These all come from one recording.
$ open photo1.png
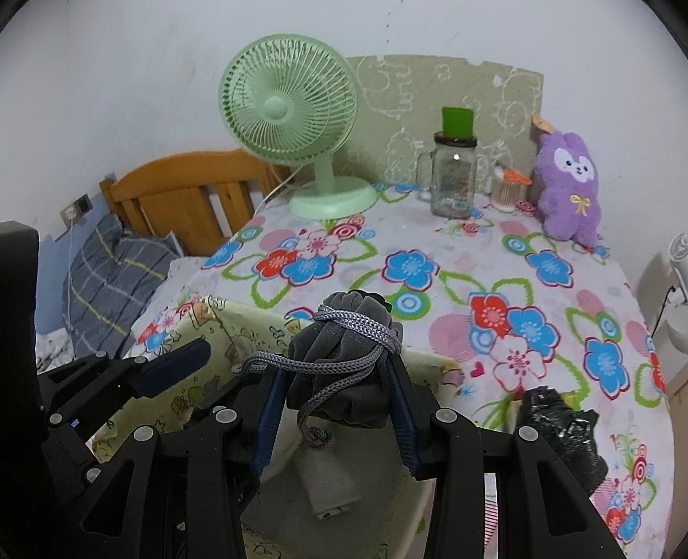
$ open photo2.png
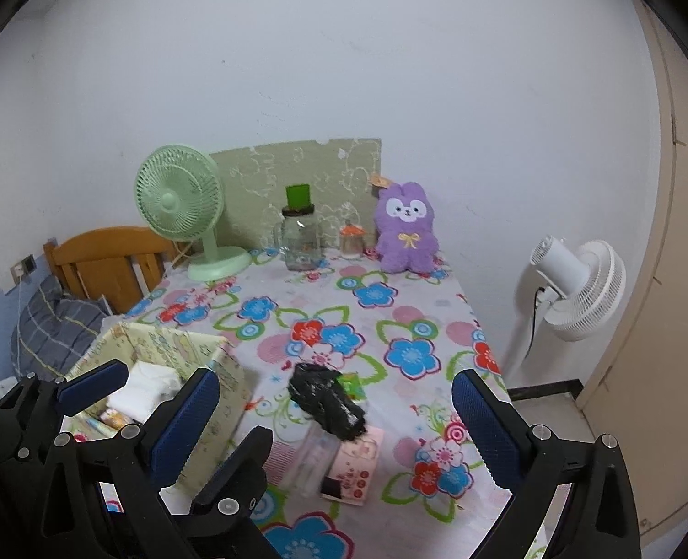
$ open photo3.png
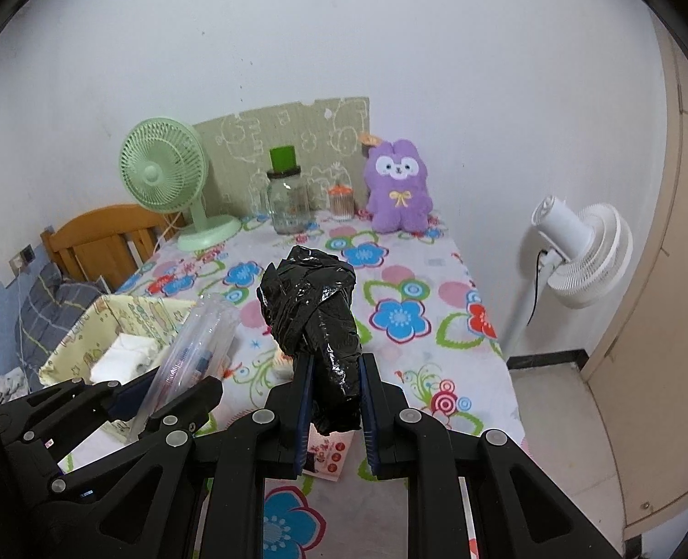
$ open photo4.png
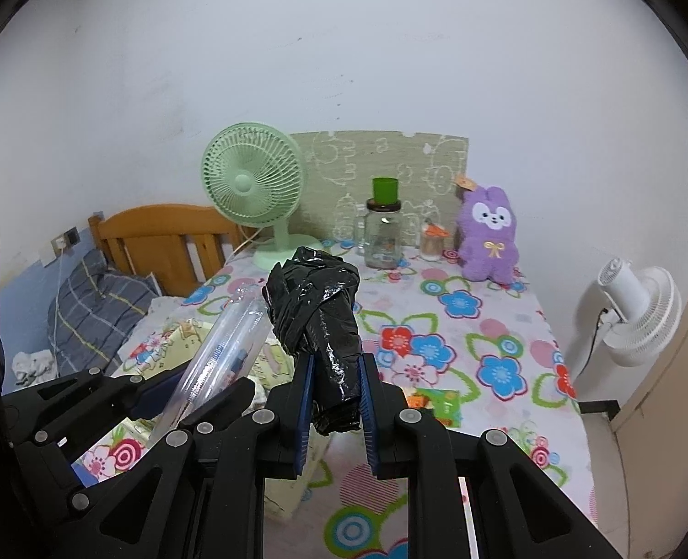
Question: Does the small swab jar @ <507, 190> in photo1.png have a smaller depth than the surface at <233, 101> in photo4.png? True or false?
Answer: true

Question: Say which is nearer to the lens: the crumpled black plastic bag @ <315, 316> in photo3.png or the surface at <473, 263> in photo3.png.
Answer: the crumpled black plastic bag @ <315, 316> in photo3.png

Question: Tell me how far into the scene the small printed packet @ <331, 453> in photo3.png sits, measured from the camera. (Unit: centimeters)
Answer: ~21.6 centimetres

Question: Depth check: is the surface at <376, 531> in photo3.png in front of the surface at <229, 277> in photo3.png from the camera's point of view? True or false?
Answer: true

